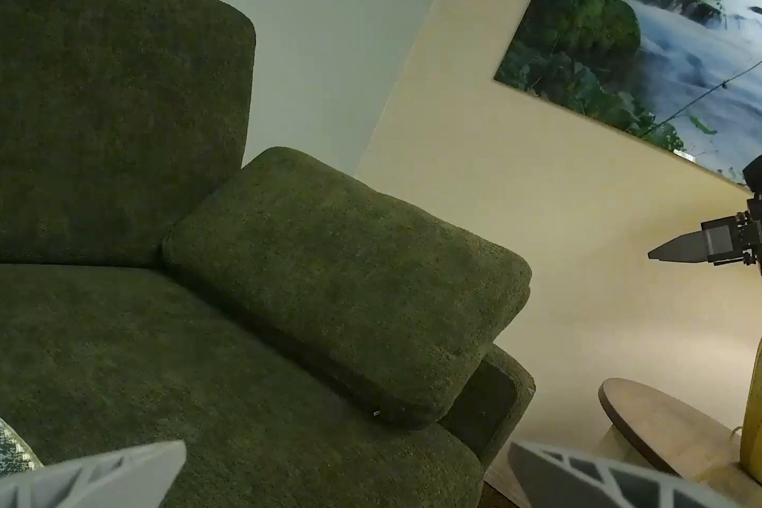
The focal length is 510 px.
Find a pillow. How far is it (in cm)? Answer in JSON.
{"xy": [391, 299], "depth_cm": 61.4}
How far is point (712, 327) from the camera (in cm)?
128.3
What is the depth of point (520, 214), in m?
1.560
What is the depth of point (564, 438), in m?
1.525
